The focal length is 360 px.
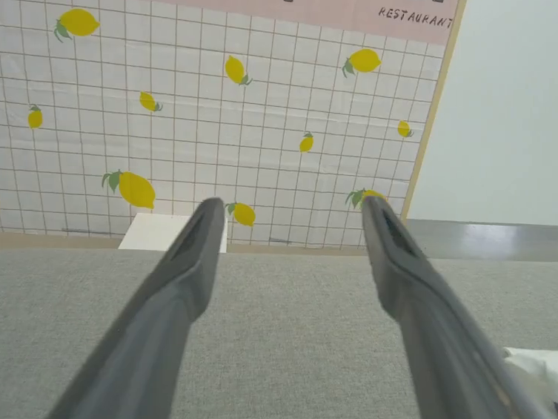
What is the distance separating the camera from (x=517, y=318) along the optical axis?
13.85 inches

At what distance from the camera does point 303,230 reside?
0.961 m

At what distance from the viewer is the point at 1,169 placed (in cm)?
79.7

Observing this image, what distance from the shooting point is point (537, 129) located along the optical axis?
111.9 centimetres

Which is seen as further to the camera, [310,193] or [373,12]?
[310,193]

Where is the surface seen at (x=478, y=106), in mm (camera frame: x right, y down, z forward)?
(592, -307, 1060)

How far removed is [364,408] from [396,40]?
2.471 feet

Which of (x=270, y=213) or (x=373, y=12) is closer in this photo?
(x=373, y=12)

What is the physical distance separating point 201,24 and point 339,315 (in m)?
0.642

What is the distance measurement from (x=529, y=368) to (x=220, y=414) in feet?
0.769

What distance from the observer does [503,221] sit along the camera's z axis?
1259mm

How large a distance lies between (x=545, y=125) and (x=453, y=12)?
1.970 feet

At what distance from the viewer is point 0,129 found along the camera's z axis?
75.7 cm

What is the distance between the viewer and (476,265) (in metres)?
0.441

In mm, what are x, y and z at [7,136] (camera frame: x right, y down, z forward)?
(-591, -159, 765)

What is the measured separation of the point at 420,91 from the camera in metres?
0.830

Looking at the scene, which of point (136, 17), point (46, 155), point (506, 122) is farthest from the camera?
point (506, 122)

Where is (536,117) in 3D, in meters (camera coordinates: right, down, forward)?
(0.797, -0.285, 1.100)

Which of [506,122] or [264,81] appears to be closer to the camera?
[264,81]

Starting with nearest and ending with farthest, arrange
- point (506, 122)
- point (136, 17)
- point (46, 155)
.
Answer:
point (136, 17)
point (46, 155)
point (506, 122)

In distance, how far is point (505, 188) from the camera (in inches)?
47.33

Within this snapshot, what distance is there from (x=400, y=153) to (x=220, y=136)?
0.440 meters

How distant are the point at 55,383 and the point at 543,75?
4.372 ft
